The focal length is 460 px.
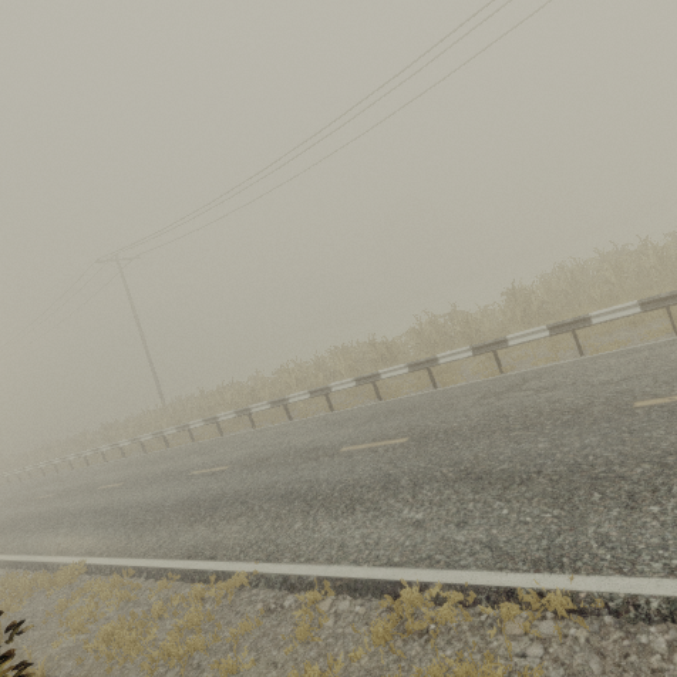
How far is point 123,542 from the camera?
10342 mm

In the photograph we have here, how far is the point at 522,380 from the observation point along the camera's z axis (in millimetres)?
10197

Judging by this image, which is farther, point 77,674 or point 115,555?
point 115,555

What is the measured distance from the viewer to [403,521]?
6308 millimetres

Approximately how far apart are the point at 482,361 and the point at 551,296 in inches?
183

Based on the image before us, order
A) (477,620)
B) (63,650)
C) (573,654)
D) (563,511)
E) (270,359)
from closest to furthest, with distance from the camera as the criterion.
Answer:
(573,654)
(477,620)
(563,511)
(63,650)
(270,359)

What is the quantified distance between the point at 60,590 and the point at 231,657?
20.3 feet

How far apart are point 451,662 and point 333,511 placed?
11.9 feet

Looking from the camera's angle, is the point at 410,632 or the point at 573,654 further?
the point at 410,632

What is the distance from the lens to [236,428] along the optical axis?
64.7ft

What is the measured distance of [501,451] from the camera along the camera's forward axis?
7015 millimetres

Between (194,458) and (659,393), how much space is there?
45.0 feet

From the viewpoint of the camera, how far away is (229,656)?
5196 mm

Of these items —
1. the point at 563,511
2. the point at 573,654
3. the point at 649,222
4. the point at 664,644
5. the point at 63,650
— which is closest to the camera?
the point at 664,644

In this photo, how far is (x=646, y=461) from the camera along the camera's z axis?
5.27 meters

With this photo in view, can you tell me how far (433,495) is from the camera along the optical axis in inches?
260

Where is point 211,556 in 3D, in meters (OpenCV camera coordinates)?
(-2.09, 3.63, 7.83)

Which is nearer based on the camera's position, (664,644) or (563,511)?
(664,644)

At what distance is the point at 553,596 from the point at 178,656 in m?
4.45

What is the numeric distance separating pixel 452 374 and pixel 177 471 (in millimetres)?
9242

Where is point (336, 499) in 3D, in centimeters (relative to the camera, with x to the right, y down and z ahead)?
(-2, 274, 784)
